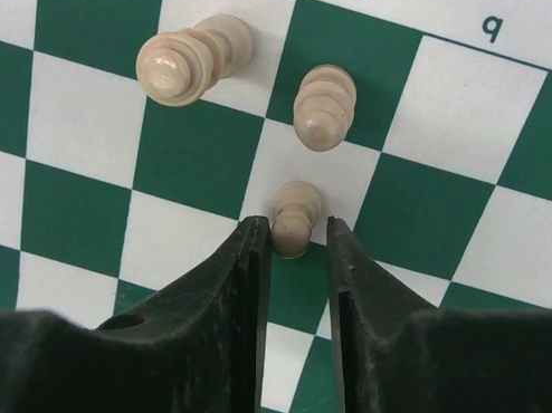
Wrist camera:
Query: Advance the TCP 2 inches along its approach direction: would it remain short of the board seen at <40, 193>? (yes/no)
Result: no
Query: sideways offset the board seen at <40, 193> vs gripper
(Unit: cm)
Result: left by 8.8 centimetres
